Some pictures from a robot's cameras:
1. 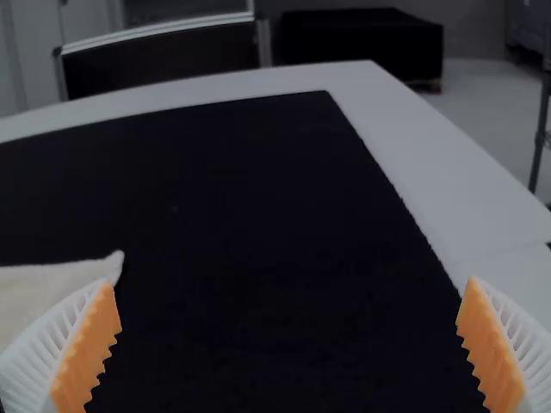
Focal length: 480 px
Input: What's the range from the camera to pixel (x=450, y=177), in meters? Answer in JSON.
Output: {"answer_m": 0.580}
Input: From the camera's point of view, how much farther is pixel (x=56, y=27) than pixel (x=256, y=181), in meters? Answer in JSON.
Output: {"answer_m": 2.441}
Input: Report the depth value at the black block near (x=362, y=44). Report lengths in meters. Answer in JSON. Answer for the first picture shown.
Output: {"answer_m": 2.978}
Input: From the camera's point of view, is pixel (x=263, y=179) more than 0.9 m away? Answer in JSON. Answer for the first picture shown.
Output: {"answer": false}
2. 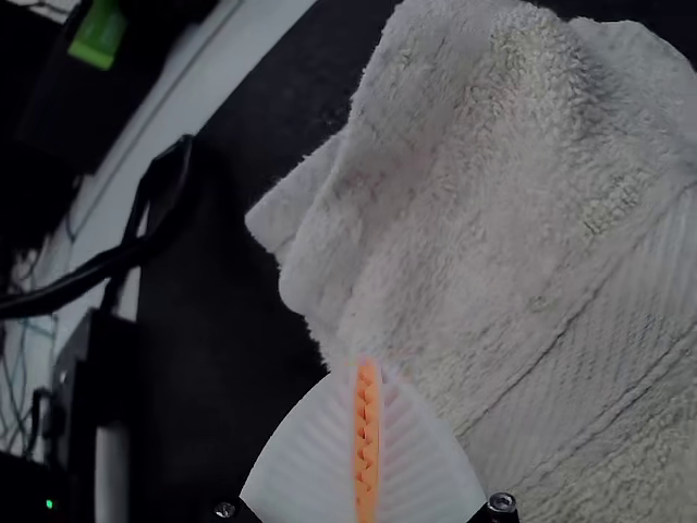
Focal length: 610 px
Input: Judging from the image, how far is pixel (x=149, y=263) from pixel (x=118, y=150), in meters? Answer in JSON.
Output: {"answer_m": 0.400}
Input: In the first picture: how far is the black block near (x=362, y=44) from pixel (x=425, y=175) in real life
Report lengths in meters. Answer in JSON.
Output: {"answer_m": 2.657}
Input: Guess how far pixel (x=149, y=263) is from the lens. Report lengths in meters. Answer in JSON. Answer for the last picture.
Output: {"answer_m": 0.401}
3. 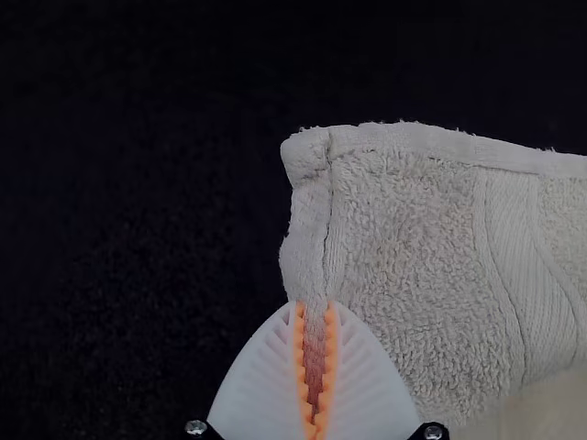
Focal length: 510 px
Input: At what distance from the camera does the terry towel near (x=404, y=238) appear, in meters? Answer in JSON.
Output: {"answer_m": 0.158}
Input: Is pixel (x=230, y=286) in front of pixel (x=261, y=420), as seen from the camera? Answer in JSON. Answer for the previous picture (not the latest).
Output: {"answer": false}
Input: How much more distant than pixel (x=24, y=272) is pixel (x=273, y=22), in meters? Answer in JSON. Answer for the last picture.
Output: {"answer_m": 0.059}
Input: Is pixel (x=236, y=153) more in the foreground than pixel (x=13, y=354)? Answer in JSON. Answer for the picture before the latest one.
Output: {"answer": true}
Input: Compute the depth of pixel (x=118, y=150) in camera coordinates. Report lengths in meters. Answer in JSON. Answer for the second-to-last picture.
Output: {"answer_m": 0.728}
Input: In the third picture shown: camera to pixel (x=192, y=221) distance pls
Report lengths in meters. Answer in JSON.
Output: {"answer_m": 0.203}
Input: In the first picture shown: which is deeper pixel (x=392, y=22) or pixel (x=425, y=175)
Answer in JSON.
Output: {"answer": "pixel (x=392, y=22)"}
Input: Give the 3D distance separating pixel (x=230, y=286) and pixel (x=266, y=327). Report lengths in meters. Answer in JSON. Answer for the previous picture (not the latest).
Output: {"answer_m": 0.048}
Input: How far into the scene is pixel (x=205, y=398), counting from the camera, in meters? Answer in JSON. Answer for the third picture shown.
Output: {"answer_m": 0.179}
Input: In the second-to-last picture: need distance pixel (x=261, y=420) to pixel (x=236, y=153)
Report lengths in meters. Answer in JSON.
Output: {"answer_m": 0.173}
